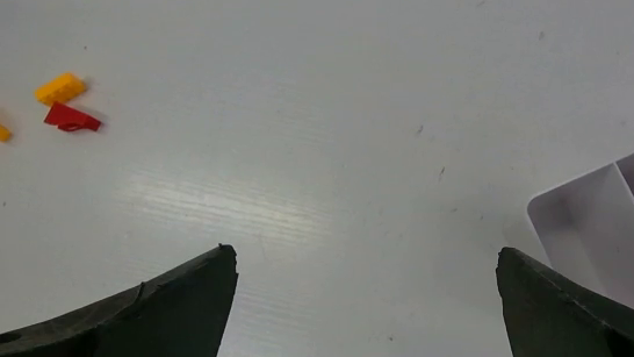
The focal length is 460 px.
### Test item: indicate whether the orange lego located at (67, 86) is located left or right of the gripper.
That's left.

### Is the tiny red lego located at (63, 116) inside 46 cm of the manipulator's finger tips?
yes

### How far is the orange lego located at (67, 86) in front of your fingers, counting only the direction they point?
21.6 cm.

